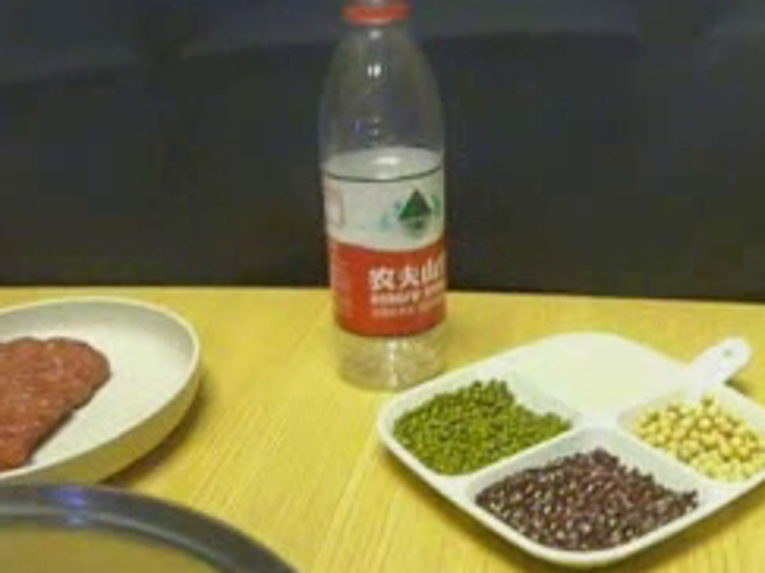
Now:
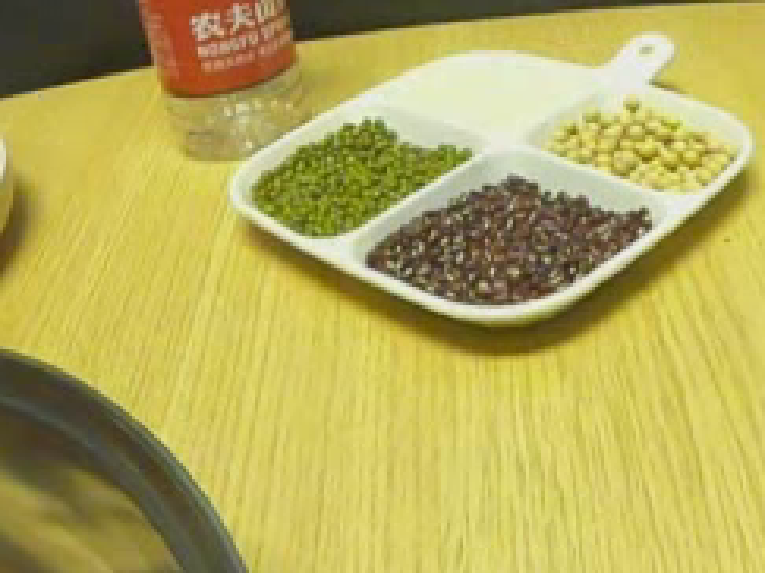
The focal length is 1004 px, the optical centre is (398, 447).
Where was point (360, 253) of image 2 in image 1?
[471, 492]
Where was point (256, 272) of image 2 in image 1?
[387, 491]
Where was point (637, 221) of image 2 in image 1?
[688, 501]
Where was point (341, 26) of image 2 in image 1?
[490, 285]
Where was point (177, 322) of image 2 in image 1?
[319, 518]
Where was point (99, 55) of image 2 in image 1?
[282, 270]
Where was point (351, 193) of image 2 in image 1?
[471, 441]
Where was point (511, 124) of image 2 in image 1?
[607, 405]
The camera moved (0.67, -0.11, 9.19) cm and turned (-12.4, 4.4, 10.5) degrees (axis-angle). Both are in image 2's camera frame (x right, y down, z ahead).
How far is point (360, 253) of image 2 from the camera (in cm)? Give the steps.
Match in image 1: (471, 492)
Lens distortion: too large to triangulate
Depth by eye ~ 31.0 cm
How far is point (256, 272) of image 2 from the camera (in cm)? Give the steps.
Match in image 1: (387, 491)
Lens distortion: too large to triangulate
Depth by eye ~ 33.8 cm
